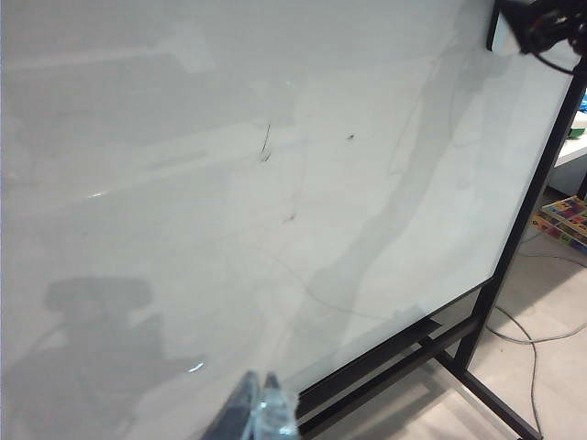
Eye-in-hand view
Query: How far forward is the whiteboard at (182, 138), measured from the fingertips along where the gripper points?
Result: Something like 30 centimeters.
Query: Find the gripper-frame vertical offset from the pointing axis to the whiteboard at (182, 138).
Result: The TCP, moving up or down in the gripper's frame to center on the whiteboard at (182, 138), needs to go 4 centimeters down.
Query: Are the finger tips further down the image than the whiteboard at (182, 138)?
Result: Yes.
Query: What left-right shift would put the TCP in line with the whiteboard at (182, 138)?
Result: 10 centimeters left to line up with the whiteboard at (182, 138).
